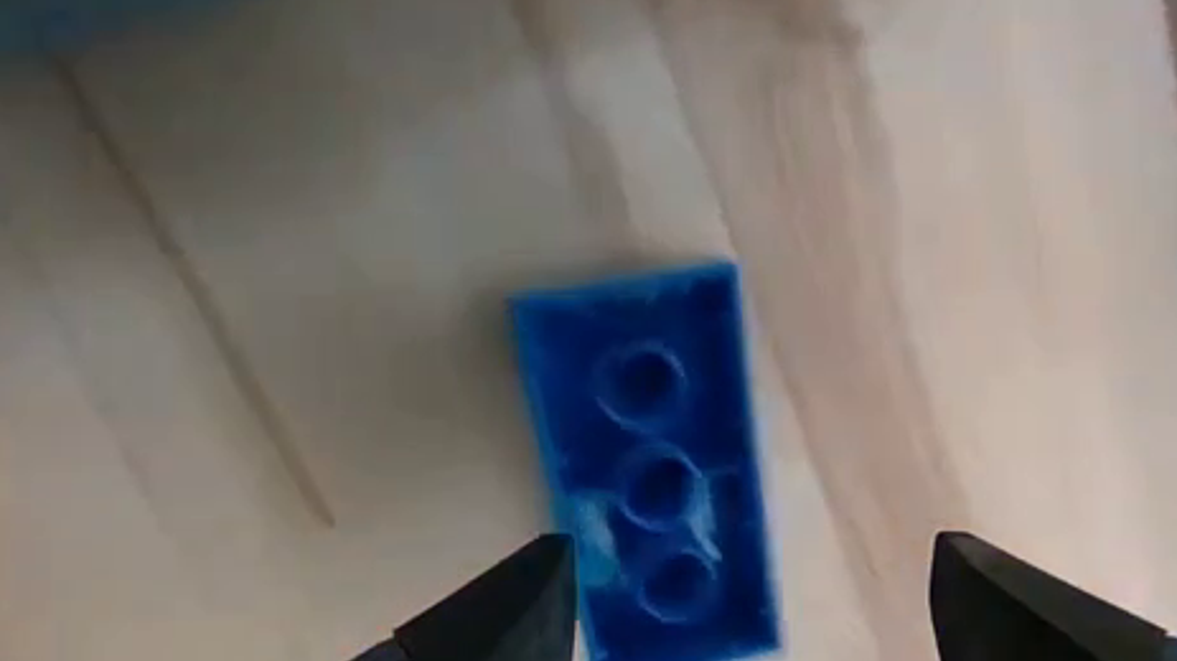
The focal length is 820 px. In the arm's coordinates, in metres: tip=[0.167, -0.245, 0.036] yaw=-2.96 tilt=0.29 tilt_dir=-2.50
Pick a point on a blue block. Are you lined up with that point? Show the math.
Blue block: at (659, 509)
Spot straight below the gripper: (706, 520)
Error right in the picture ≈ -0.007 m
Error up in the picture ≈ 0.002 m
Picture right, in the arm's axes = (cos(yaw), sin(yaw)) = (cos(-2.96), sin(-2.96)) = (-0.984, -0.181)
Picture up, in the arm's axes = (-sin(yaw), cos(yaw)) = (0.181, -0.984)
Move = error right × picture right + error up × picture up = -0.007 × (-0.984, -0.181) + 0.002 × (0.181, -0.984) = (0.007, -0.001) m
Target = tip + move = (0.167, -0.245) + (0.007, -0.001) = (0.174, -0.246) m
Length of the move = √(0.007² + (-0.001)²) = 0.007 m
Lined up (within 0.02 m)? 0.007 < 0.02, so yes
